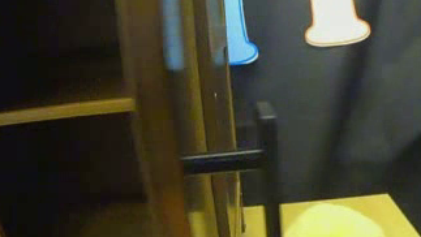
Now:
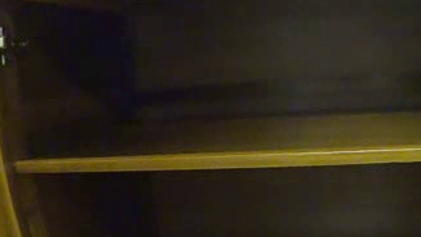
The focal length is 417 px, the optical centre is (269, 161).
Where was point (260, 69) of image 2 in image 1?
[51, 40]
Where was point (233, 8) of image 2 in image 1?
out of view
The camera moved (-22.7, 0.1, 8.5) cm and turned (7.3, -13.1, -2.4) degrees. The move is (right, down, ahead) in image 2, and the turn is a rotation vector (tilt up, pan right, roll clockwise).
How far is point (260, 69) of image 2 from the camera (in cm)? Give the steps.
In image 1: (51, 40)
Lens distortion: too large to triangulate
Estimated depth ≈ 72.9 cm
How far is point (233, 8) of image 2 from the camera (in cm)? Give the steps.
In image 1: out of view, so can't triangulate
Estimated depth ≈ 70.7 cm
